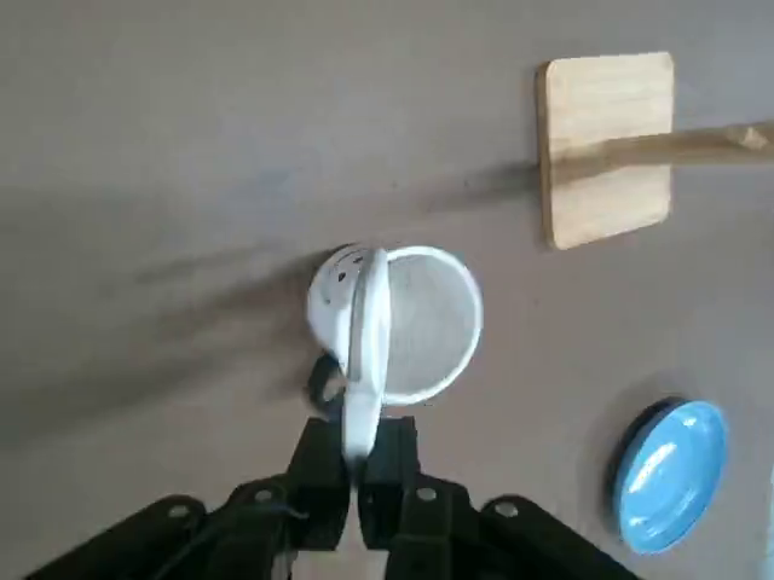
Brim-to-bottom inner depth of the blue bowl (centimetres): 1.8
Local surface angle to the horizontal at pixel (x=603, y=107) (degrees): 0
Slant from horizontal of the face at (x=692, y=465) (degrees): 12
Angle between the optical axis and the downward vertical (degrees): 28
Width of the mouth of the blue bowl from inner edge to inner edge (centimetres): 18.3
